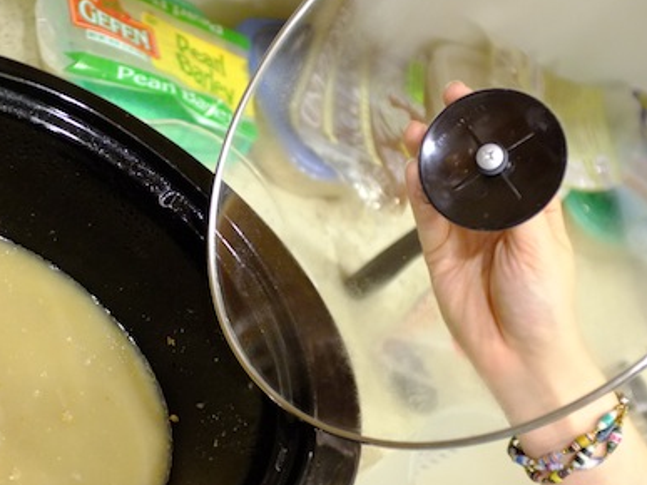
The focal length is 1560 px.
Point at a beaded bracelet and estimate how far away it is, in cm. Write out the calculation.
Location: (575, 450)
Edge pixels: (527, 472), (624, 420)
Size in the image = sqrt((624 - 527)**2 + (472 - 420)**2) = 110 px
Actual size ~ 5.8 cm
Distance from the camera = focal length * actual size / size in the image = 1560 * 5.8 / 110 = 82.3 cm
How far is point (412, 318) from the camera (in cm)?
74.5
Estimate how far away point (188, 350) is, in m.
0.85
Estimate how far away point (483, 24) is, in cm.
77.7
